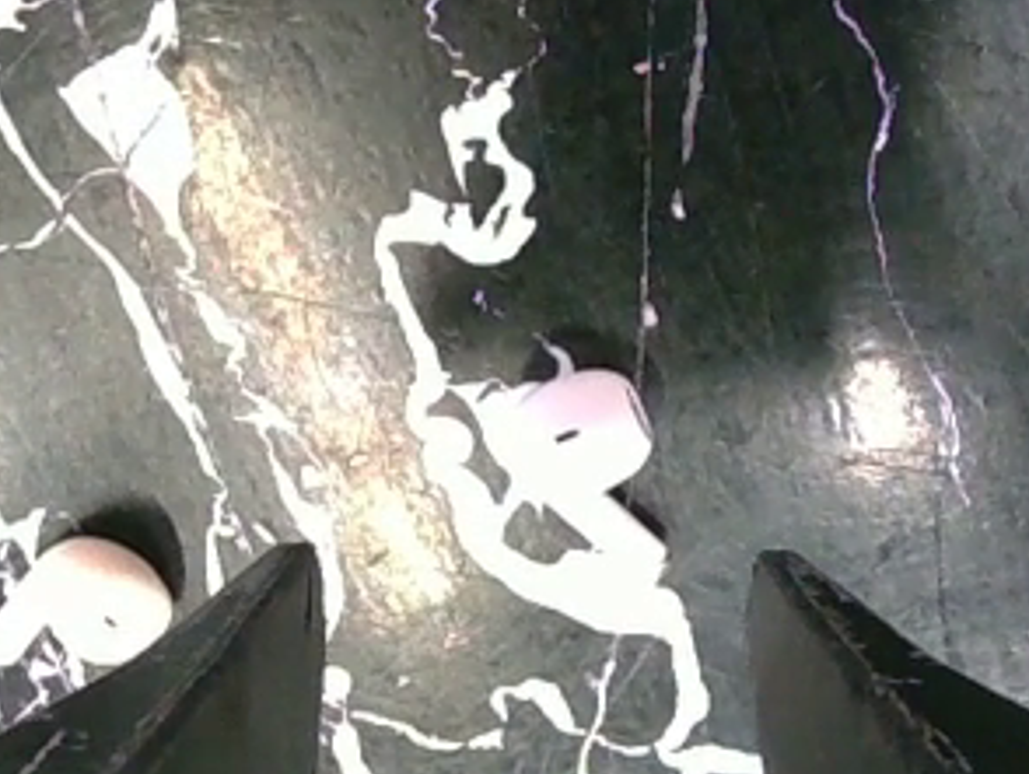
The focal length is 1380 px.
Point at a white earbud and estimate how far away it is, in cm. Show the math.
Pixel: (89, 593)
Endpoints: (77, 537), (77, 656)
Apparent size = 656 − 537 = 119 px
Physical size ≈ 1.7 cm
Distance from the camera = focal length × physical size ÷ apparent size = 1380 × 1.7 ÷ 119 = 19.7 cm
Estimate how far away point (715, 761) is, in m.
0.201
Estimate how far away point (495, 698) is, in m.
0.199
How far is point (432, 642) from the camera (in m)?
0.196
